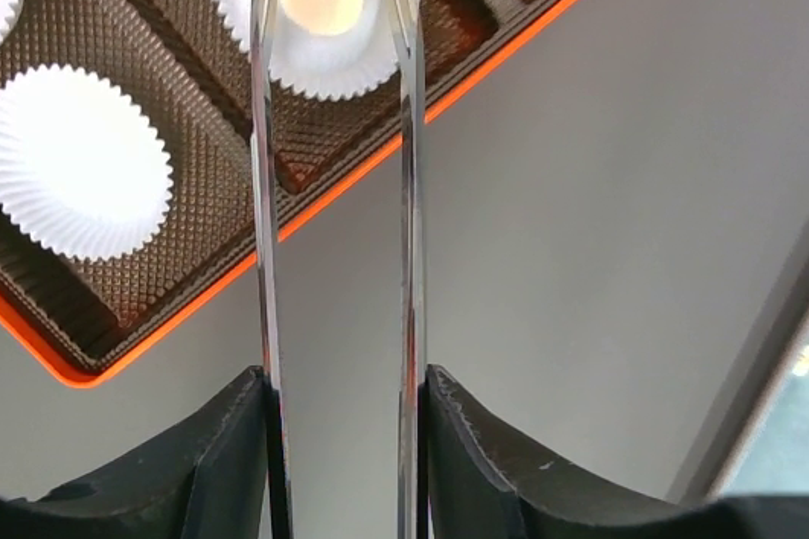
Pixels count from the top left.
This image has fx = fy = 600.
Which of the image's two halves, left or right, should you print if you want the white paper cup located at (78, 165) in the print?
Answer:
Left
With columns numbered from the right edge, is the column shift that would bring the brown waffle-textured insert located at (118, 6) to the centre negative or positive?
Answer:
Negative
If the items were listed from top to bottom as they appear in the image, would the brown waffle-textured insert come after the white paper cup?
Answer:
No
